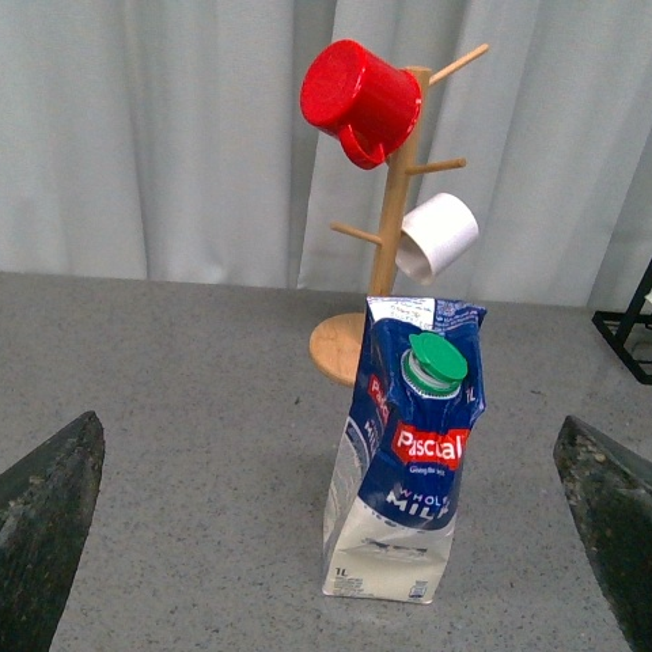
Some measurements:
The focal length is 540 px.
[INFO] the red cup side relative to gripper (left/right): Right.
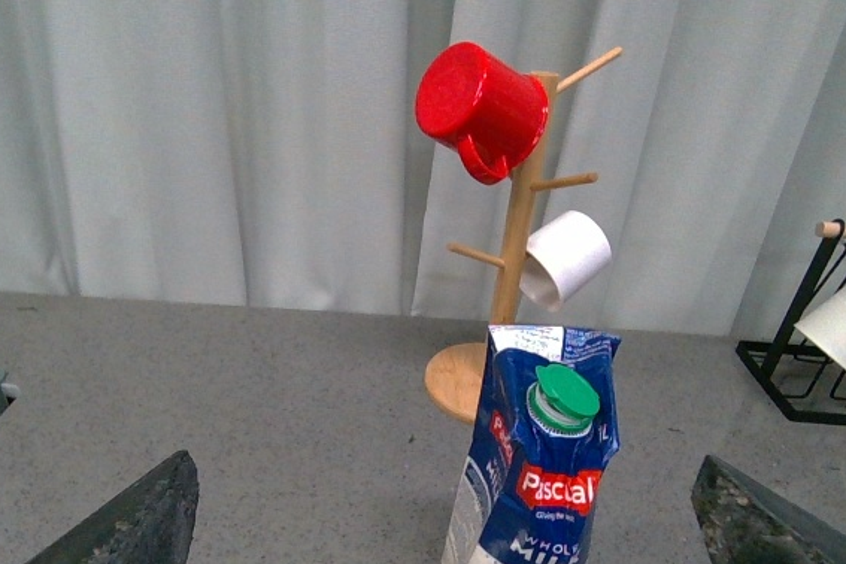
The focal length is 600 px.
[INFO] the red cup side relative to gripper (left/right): Right.
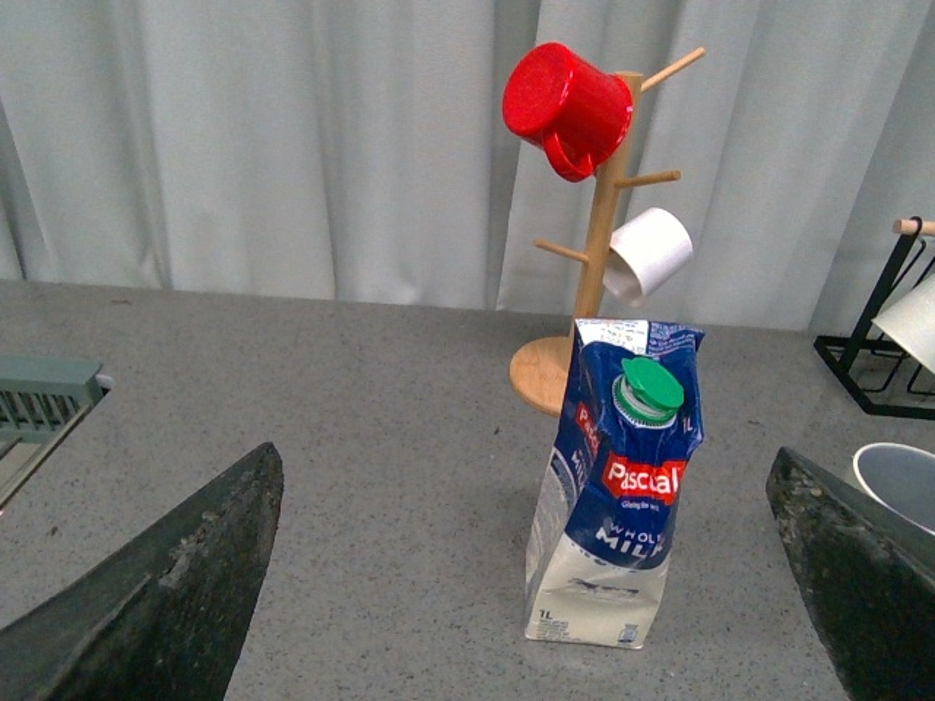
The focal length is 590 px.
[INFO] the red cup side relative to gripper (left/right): Right.
